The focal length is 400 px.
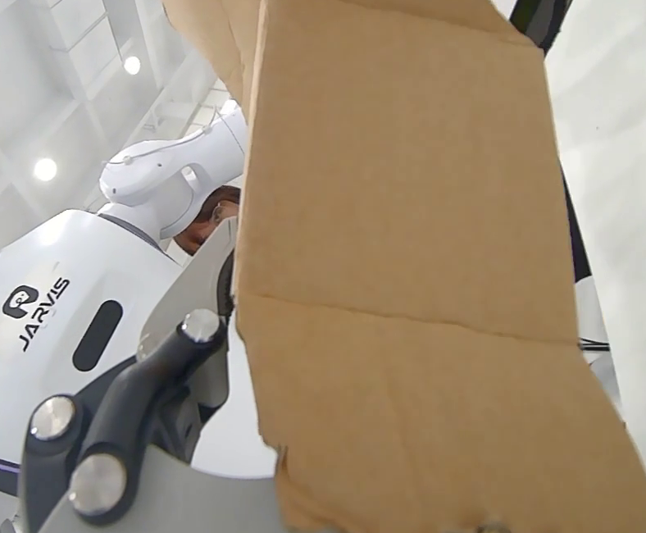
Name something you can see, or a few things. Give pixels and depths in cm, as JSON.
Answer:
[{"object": "panel", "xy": [398, 191], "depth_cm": 9.0}]

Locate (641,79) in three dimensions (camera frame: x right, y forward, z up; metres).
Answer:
(0.276, 0.342, 0.160)

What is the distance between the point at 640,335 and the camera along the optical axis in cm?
32.9

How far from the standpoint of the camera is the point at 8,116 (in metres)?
3.578

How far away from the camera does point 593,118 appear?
1.351 ft

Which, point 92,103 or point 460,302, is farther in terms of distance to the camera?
point 92,103

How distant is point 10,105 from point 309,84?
515.9 cm

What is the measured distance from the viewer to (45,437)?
0.065 meters

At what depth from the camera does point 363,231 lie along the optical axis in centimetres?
8.7

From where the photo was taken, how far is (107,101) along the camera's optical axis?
458.4 centimetres

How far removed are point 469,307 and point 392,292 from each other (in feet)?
0.057

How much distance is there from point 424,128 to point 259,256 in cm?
5.1

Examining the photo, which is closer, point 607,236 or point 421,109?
point 421,109

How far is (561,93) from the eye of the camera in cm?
47.3

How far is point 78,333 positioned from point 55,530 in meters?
0.345

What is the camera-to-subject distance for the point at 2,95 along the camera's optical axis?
11.352ft

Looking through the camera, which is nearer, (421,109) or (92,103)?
(421,109)

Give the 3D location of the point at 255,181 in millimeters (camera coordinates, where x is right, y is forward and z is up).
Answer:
(-15, 82, 18)
